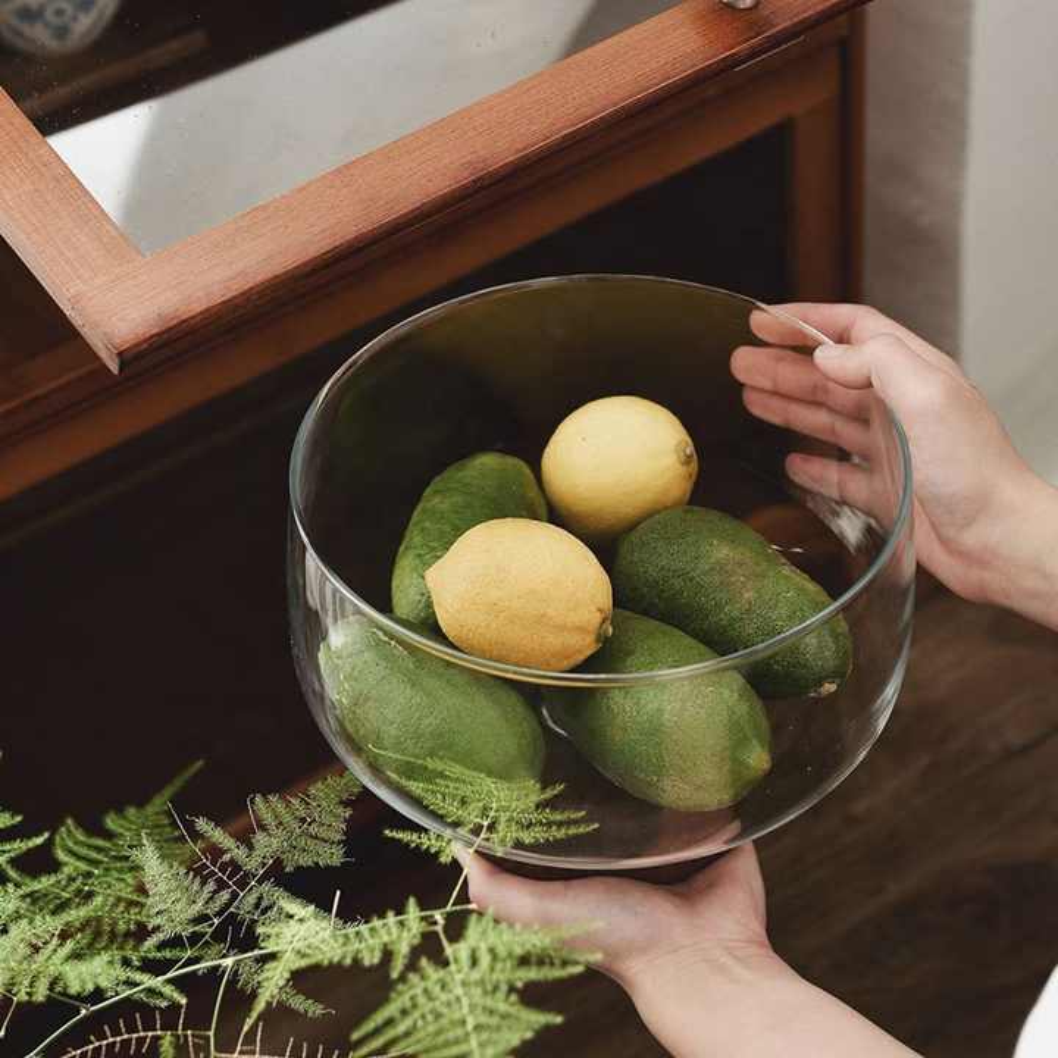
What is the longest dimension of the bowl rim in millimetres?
230 millimetres

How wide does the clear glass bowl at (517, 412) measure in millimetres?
277 millimetres

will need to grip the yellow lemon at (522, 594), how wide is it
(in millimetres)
58 millimetres

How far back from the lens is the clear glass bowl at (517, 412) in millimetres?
1039 millimetres

